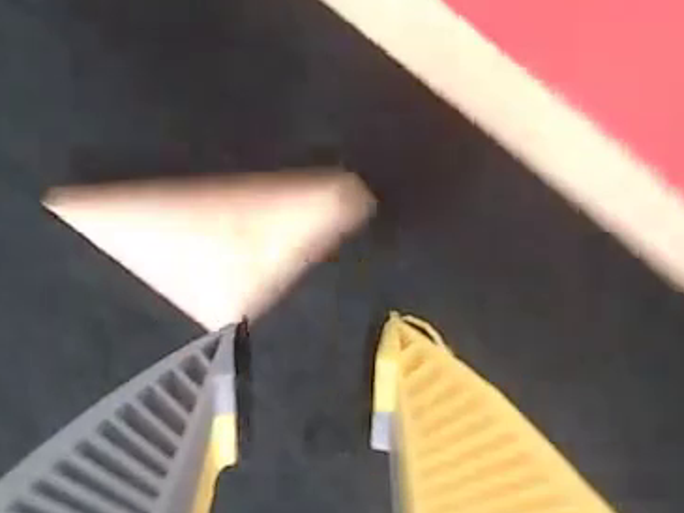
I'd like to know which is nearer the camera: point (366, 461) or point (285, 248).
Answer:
Point (285, 248).
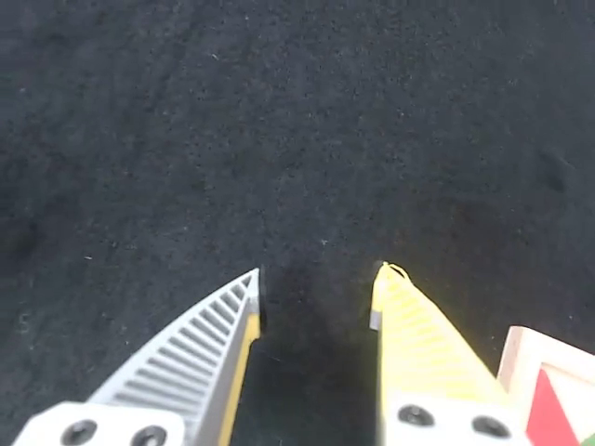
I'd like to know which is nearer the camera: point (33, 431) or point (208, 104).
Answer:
Point (33, 431).
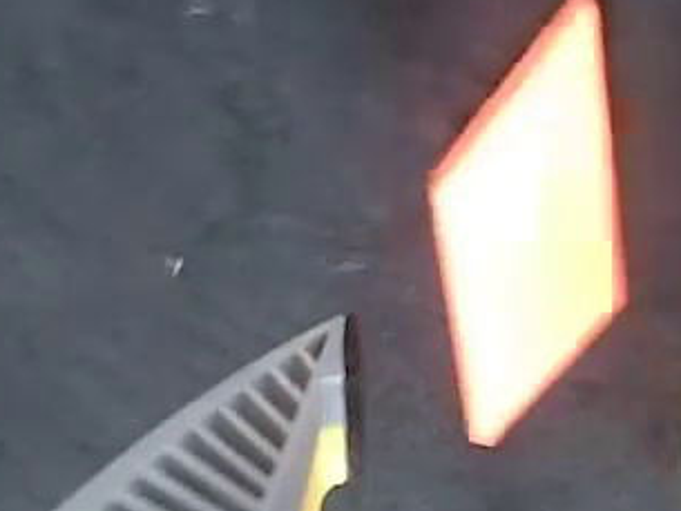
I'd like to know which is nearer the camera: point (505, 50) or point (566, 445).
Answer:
Point (505, 50).
